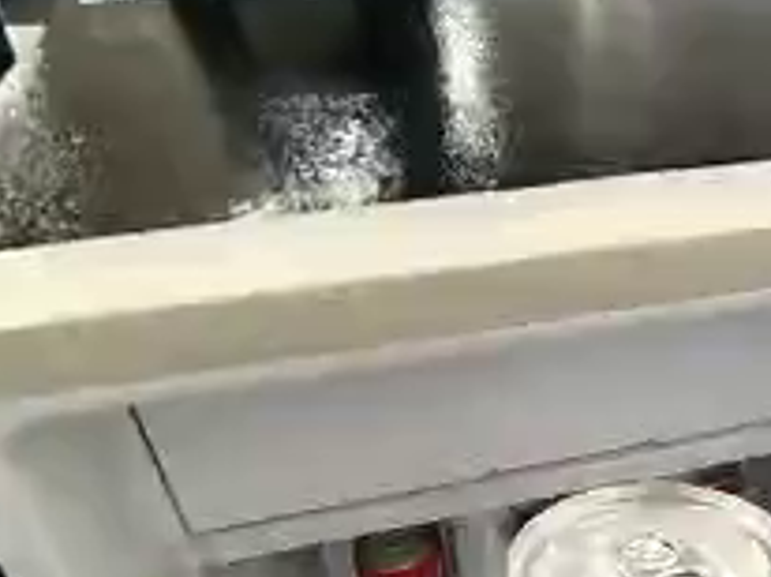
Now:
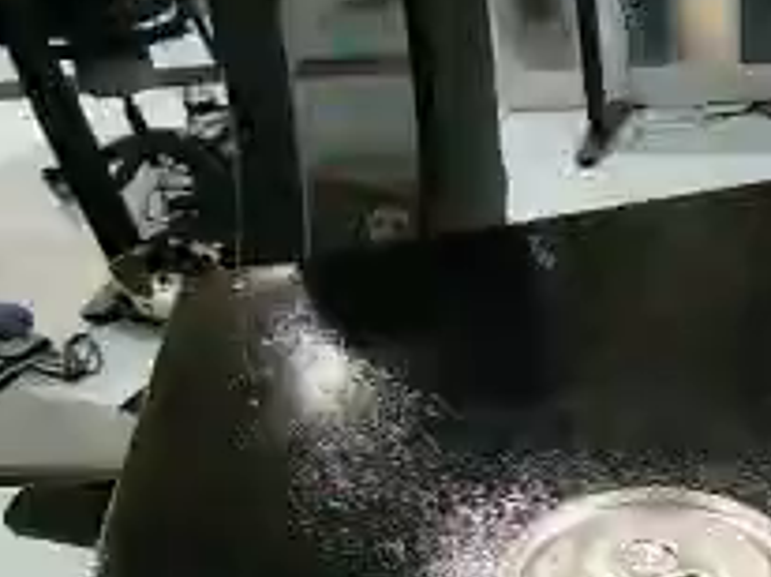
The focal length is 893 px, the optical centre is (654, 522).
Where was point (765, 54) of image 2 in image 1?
hidden
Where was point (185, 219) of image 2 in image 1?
hidden
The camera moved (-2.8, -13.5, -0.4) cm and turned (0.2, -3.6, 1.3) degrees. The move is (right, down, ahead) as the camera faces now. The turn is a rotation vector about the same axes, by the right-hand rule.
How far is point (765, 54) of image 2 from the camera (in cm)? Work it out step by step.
Same point in image 1: hidden, so can't triangulate
Depth by eye ≈ 304.0 cm
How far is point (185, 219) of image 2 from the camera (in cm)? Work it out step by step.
Same point in image 1: hidden, so can't triangulate
Depth by eye ≈ 213.2 cm
